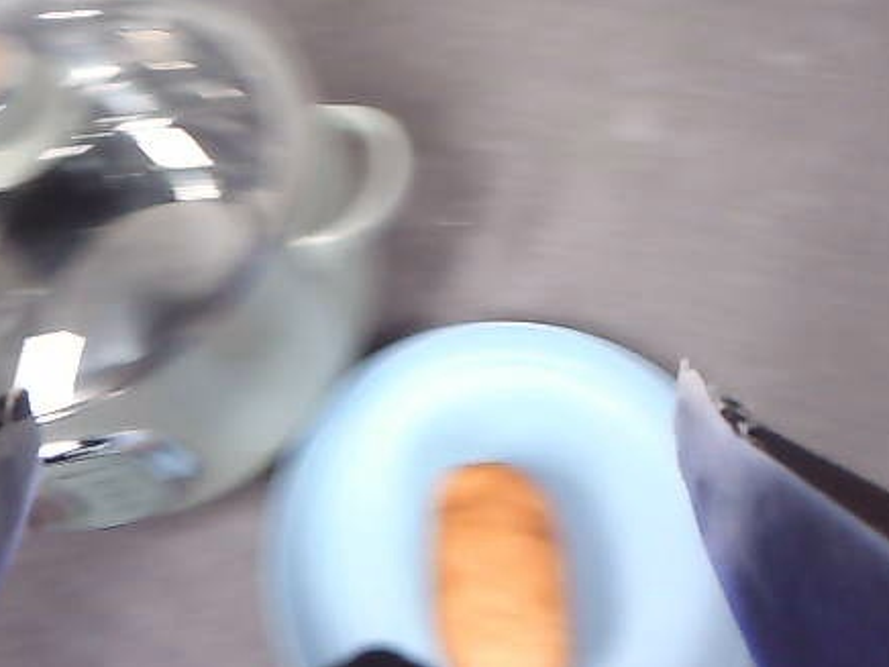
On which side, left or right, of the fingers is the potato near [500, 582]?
right
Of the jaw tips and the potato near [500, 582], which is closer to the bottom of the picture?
the potato near [500, 582]
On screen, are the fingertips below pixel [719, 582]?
no
